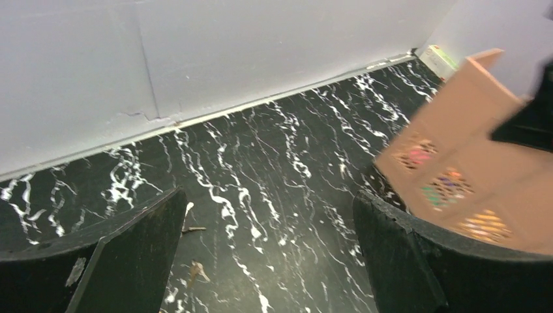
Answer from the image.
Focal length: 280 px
Q: Estimate depth: the spot at (160, 23). [metres]
A: 0.410 m
Q: At what distance from the camera does the spot at (44, 205) appear? [metres]
A: 0.441 m
Q: Depth ordering question: the spot at (169, 126) in front of the spot at (49, 43) relative to the camera? (Y/N)
A: N
